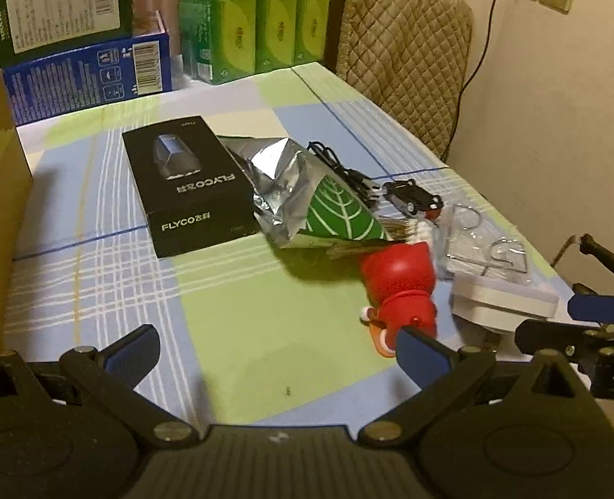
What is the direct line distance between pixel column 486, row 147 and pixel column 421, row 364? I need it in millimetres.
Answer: Roughly 895 millimetres.
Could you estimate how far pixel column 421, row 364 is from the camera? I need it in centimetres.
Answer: Roughly 11.5 centimetres.
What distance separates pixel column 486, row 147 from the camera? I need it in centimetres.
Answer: Roughly 83.5 centimetres.
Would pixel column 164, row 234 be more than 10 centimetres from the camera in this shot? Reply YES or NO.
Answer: YES.
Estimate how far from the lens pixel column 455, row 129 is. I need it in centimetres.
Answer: Roughly 89.8 centimetres.
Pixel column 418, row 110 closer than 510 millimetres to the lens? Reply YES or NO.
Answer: NO.
